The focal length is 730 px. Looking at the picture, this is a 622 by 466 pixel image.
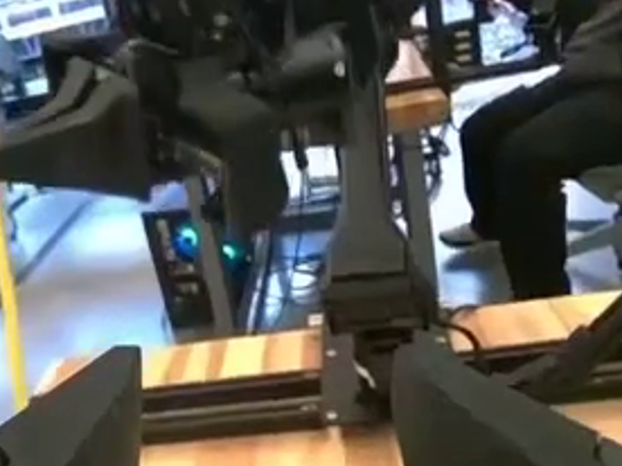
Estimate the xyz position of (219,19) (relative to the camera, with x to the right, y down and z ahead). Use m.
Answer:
(-0.049, -0.112, 0.383)

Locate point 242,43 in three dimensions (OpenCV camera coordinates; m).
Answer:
(-0.038, -0.102, 0.396)

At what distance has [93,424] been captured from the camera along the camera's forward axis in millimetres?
75

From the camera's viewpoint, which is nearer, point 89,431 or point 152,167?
point 89,431

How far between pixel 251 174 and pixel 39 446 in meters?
0.29

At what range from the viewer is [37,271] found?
3597 mm

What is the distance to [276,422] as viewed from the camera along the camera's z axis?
671 millimetres

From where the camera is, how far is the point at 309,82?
0.44m

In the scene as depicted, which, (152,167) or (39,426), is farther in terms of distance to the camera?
(152,167)

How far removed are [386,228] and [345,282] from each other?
5.6 centimetres

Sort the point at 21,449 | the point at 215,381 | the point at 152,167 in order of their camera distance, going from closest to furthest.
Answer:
the point at 21,449, the point at 152,167, the point at 215,381

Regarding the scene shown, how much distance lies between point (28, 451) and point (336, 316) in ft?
1.84

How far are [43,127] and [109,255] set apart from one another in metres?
3.41

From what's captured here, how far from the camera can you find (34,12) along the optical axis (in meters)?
4.35

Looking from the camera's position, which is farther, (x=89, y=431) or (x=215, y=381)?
(x=215, y=381)

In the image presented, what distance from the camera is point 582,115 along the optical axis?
190.1cm

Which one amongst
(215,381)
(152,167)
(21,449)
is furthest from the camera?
(215,381)

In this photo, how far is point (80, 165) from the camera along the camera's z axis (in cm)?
34.5

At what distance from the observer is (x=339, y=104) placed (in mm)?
481

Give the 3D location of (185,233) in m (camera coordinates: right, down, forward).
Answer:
(-0.453, 0.000, 2.578)

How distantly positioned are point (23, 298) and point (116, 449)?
3475 mm

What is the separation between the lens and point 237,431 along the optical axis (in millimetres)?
674

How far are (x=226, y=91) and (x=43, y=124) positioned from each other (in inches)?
3.57
